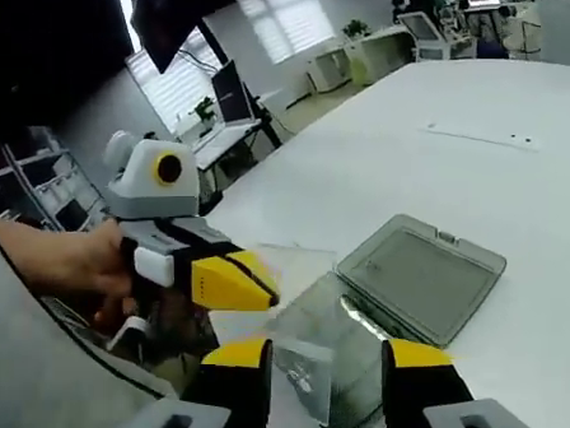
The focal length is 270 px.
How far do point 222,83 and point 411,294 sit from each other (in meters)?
1.023

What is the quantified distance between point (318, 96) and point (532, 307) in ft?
15.879

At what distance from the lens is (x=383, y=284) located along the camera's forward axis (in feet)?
0.904

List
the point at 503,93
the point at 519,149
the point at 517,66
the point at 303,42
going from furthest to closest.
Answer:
the point at 303,42
the point at 517,66
the point at 503,93
the point at 519,149

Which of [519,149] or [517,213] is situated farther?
[519,149]

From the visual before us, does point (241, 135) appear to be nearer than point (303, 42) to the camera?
Yes

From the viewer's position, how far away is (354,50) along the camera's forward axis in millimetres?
3460

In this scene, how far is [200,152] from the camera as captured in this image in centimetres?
111.5

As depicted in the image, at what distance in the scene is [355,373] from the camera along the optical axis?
23.6cm

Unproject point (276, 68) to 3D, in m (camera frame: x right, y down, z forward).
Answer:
(-0.206, -2.556, 4.222)

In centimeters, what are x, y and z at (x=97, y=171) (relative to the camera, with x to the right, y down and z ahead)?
(-305.8, -69.2, 351.7)

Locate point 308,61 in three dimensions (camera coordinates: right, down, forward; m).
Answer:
(0.356, -2.761, 4.292)

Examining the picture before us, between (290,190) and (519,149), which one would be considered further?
(290,190)

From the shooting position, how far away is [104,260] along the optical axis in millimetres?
193

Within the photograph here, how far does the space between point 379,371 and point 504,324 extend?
137 mm

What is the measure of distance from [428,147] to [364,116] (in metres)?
0.327

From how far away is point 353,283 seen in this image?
282mm

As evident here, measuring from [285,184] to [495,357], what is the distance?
1.877 ft

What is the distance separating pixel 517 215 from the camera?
0.816 feet

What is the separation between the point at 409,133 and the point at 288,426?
59.4 centimetres

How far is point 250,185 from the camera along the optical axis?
0.783 metres

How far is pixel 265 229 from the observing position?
54.7 cm

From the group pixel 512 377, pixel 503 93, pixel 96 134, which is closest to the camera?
pixel 512 377
